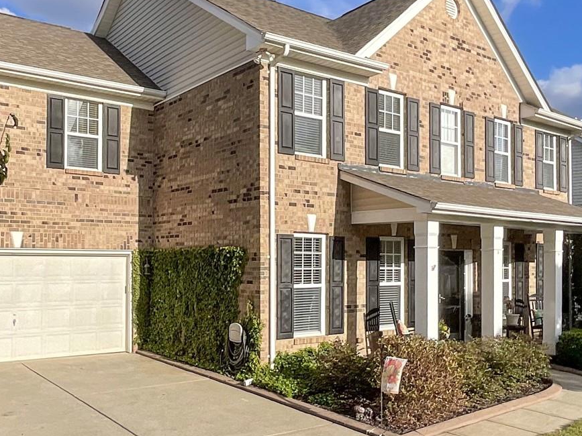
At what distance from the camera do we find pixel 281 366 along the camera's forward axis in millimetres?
10751

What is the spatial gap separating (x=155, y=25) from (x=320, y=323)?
300 inches

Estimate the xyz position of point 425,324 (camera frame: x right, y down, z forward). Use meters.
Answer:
(2.15, 1.74, 10.82)

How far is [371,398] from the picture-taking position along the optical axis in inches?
369

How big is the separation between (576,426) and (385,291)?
4.86m

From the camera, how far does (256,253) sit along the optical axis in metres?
10.9

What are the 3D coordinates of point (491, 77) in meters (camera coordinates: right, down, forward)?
(4.79, -3.47, 15.87)

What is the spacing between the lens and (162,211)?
1342cm

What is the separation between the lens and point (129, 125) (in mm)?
13397

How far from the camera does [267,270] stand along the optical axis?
10941 mm

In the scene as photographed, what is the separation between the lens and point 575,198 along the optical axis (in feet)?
80.1

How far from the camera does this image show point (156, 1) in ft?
45.5

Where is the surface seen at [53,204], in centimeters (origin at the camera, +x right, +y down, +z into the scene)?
(-478, -29, 1211)

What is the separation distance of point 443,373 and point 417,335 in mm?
1371

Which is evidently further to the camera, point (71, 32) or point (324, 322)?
point (71, 32)

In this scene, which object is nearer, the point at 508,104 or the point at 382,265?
the point at 382,265

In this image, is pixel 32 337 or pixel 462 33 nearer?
pixel 32 337

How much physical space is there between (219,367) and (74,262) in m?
3.90

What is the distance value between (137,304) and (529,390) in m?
7.68

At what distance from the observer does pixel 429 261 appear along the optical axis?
36.0 ft

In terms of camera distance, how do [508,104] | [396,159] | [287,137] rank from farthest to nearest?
[508,104]
[396,159]
[287,137]

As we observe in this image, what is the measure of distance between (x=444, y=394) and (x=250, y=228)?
4.14 metres

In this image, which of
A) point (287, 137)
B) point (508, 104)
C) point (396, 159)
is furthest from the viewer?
point (508, 104)
